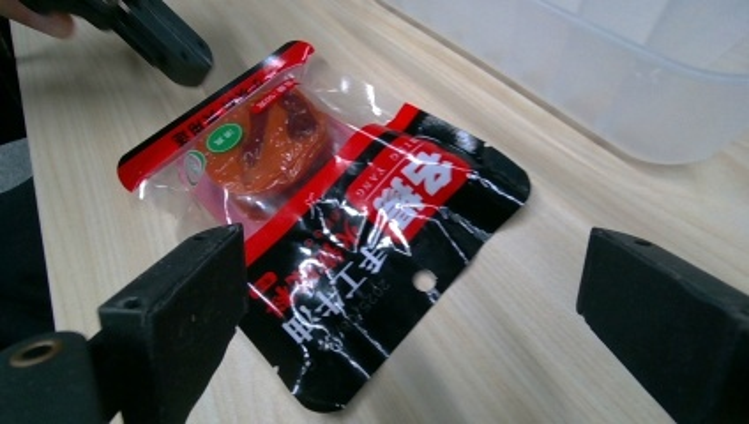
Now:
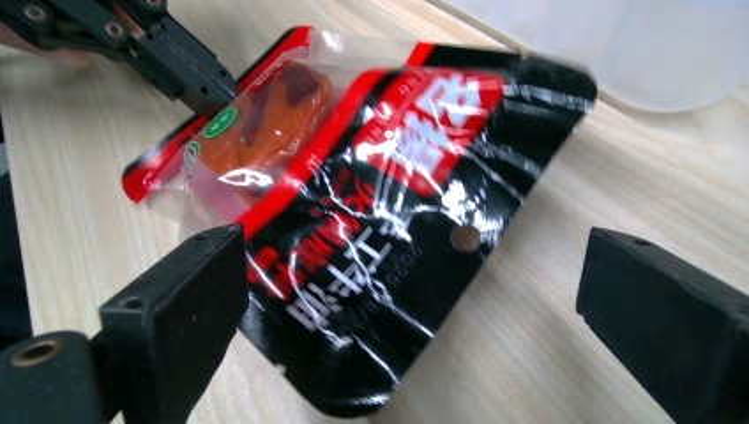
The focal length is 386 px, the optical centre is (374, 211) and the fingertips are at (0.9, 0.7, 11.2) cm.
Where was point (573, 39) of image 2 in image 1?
[583, 94]
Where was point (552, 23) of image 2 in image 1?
[562, 79]
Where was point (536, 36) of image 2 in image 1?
[547, 87]
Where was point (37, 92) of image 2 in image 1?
[57, 90]
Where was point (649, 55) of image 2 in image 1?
[650, 115]
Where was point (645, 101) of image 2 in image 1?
[644, 153]
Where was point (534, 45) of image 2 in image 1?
[545, 94]
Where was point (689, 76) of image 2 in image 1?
[685, 134]
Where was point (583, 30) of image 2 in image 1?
[592, 88]
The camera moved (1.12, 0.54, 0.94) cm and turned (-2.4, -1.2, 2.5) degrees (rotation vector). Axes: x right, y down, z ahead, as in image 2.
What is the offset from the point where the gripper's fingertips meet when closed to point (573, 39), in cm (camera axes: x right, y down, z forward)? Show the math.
In image 1: (583, 94)
Lens distortion: small
Corrected for the turn = (583, 94) rotated by (2.4, 1.2, -2.5) degrees = (591, 65)
Shift in y = 65 − 39 = 26 px
Pixels from centre = 65 − 211 = -146 px
Depth = (focal length × move down − pixels from centre × move ahead) ÷ shift = (386 × 0.54 − (-146) × 0.94) ÷ 26 = (208.44 − (-137.24)) ÷ 26 = 345.68 ÷ 26 = 13.3 cm
Right of the camera = (x − centre x) × depth ÷ focal length = (573 − 374) × 13.3 ÷ 386 = 6.9 cm
Down from the camera = (y − centre y) × depth ÷ focal length = (39 − 211) × 13.3 ÷ 386 = -5.9 cm
From the fingertips = (right, down, depth) − fingertips = (6.9, -5.9, 13.3) − (0.9, 0.7, 11.2) = (6.0, -6.6, 2.1) cm
Would closing now pinch that exact spot? no
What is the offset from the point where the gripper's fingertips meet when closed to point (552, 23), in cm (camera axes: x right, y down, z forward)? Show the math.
In image 1: (562, 79)
Lens distortion: small
Corrected for the turn = (562, 79) rotated by (2.4, 1.2, -2.5) degrees = (569, 51)
Shift in y = 51 − 23 = 28 px
Pixels from centre = 51 − 211 = -160 px
Depth = (focal length × move down − pixels from centre × move ahead) ÷ shift = (386 × 0.54 − (-160) × 0.94) ÷ 28 = (208.44 − (-150.4)) ÷ 28 = 358.84 ÷ 28 = 12.8 cm
Right of the camera = (x − centre x) × depth ÷ focal length = (552 − 374) × 12.8 ÷ 386 = 5.9 cm
Down from the camera = (y − centre y) × depth ÷ focal length = (23 − 211) × 12.8 ÷ 386 = -6.2 cm
From the fingertips = (right, down, depth) − fingertips = (5.9, -6.2, 12.8) − (0.9, 0.7, 11.2) = (5.0, -6.9, 1.6) cm
Would closing now pinch that exact spot? no
